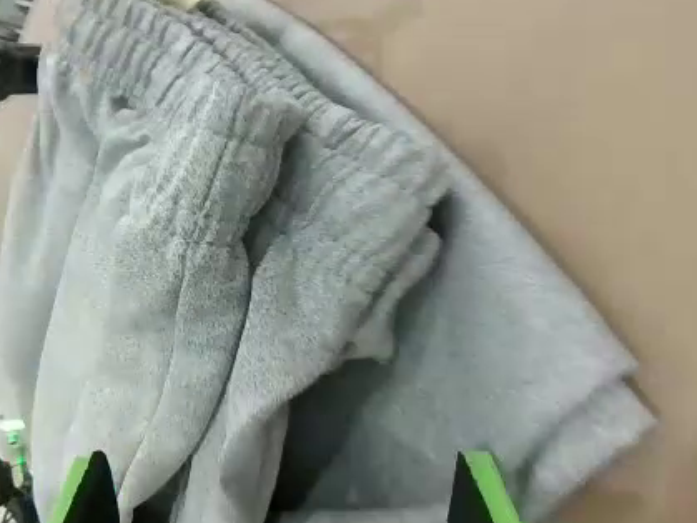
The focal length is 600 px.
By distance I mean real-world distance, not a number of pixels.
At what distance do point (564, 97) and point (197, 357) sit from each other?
0.130 meters

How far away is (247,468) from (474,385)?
68mm

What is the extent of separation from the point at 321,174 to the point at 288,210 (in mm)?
14

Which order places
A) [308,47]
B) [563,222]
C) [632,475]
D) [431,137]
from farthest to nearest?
[308,47]
[431,137]
[563,222]
[632,475]

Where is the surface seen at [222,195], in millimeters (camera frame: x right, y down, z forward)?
(-36, -19, 168)

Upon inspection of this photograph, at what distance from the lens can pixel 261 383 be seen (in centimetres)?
16.2

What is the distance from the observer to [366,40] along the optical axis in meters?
0.213

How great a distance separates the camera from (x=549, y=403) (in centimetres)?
14.0

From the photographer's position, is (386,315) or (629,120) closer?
(629,120)

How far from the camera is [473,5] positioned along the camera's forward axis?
180mm

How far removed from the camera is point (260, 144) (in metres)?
0.168

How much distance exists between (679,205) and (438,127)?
0.081m

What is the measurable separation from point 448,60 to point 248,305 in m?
0.100

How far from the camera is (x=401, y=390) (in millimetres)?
175

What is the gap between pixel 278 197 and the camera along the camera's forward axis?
176 mm

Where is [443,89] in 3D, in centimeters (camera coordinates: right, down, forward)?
(3.1, -5.5, 18.7)

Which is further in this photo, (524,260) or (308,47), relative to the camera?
(308,47)

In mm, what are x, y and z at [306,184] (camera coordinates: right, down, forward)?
(-12, -22, 171)

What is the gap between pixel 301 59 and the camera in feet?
0.725

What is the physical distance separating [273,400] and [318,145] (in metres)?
0.073

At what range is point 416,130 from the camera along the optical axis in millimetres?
187

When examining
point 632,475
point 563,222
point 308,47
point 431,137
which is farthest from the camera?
point 308,47
